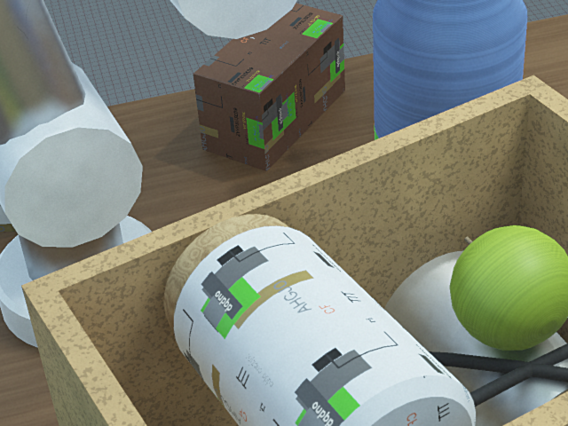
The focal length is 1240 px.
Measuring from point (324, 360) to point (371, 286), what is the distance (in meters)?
0.19

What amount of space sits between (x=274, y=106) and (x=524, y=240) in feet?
1.31

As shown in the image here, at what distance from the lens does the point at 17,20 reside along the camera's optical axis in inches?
27.68

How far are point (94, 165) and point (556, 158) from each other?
0.922 feet

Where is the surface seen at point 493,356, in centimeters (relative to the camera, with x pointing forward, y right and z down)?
(62.6, 10.6, 7.3)

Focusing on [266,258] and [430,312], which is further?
[430,312]

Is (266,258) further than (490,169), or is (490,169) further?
(490,169)

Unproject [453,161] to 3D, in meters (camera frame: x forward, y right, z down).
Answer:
(0.663, 0.091, -0.028)

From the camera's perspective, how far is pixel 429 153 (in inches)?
25.60

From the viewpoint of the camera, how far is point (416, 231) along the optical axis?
679 millimetres

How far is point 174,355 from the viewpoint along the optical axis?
0.63 meters

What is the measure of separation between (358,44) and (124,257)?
2.04 metres

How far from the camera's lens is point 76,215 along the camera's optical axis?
77.9 cm

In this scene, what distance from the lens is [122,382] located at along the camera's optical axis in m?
0.62

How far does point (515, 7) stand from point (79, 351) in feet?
1.04

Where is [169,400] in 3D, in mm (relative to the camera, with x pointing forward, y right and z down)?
(651, -60, 99)

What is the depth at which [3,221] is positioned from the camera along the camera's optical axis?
93.8 cm

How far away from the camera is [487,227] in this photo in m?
0.71

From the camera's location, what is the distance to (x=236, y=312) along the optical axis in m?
0.54

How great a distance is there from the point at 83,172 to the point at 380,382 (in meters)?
0.33
